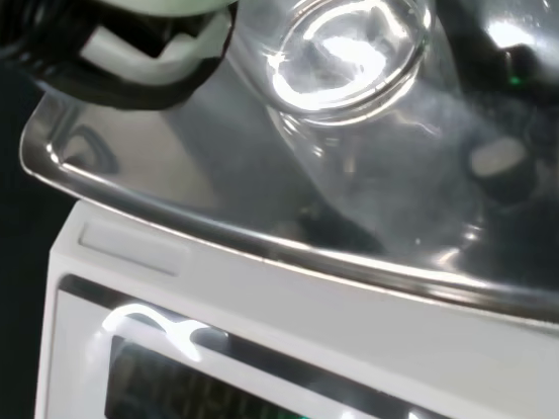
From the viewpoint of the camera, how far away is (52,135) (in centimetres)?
17.8

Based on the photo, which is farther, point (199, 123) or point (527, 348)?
point (199, 123)

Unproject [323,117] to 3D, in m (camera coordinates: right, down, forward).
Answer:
(0.011, -0.022, 0.151)

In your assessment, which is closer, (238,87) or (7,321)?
(238,87)

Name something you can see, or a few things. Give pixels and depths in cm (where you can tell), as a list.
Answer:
- pan (208, 199): 15.2 cm
- beaker (349, 53)

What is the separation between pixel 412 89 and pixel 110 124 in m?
0.09

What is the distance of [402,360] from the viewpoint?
134mm

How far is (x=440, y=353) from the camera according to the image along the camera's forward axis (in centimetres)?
13.1

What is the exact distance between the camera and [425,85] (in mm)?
143

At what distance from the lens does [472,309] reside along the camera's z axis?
0.379 ft

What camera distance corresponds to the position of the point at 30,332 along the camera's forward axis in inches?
10.26

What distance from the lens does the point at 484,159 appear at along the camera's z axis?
12.9cm

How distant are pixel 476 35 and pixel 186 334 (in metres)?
0.10

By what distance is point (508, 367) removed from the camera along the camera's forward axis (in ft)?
0.41

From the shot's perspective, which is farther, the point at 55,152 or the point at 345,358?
the point at 55,152

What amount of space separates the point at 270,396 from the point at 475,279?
60 mm

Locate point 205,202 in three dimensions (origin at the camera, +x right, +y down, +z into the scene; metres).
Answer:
(-0.018, -0.002, 0.152)

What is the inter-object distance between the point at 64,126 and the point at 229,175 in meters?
0.06
